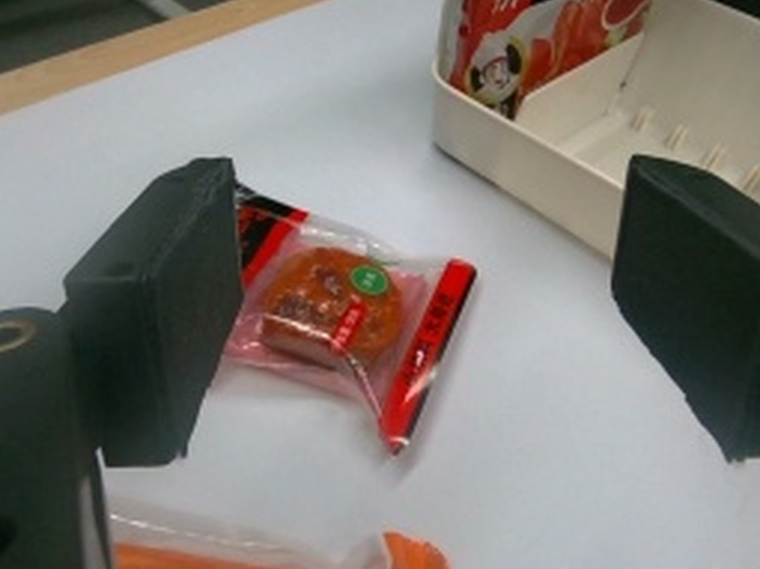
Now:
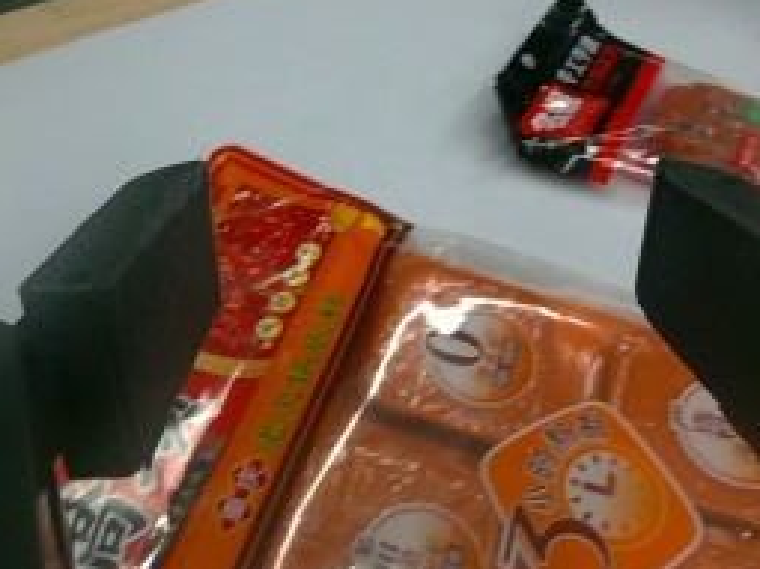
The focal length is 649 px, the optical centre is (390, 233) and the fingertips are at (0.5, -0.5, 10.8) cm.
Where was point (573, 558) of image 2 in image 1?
out of view
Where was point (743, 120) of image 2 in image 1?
[355, 289]
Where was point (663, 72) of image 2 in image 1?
[295, 235]
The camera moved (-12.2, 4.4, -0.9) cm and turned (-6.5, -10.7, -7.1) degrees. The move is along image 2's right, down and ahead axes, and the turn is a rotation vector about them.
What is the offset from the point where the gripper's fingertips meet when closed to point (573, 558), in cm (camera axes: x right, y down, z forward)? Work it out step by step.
Same point in image 1: out of view, so can't triangulate
Depth by eye ≈ 17.2 cm
Right of the camera = (x - centre x) · depth / focal length = (573 - 390) · 17.2 / 649 = 4.8 cm
Down from the camera = (y - centre y) · depth / focal length = (558 - 233) · 17.2 / 649 = 8.6 cm
From the fingertips = (right, down, depth) - fingertips = (4.8, 8.6, 17.2) - (0.5, -0.5, 10.8) = (4.3, 9.1, 6.4) cm
Is that point where the fingertips would close? no
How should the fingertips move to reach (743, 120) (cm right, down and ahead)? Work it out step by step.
Same point in image 1: (355, 289)
Lens distortion: small
Without the rotation = (355, 289) rotated by (6.5, 10.7, 7.1) degrees = (474, 218)
Disparity in x = 474 - 743 = -269 px
Pixels from centre = 474 - 390 = 84 px
Depth = (focal length · move right - pixels from centre · move ahead) / disparity = (649 · (-12.2) - 84 · (-0.9)) / (-269) = (-7917.8 - (-75.6)) / (-269) = -7842.2 / (-269) = 29.2 cm
Right of the camera ≈ 16.1 cm
Down from the camera ≈ -5.1 cm
From the fingertips = (right, down, depth) - fingertips = (16.1, -5.1, 29.2) - (0.5, -0.5, 10.8) = (15.6, -4.6, 18.4) cm
Is that point where the fingertips would close? no
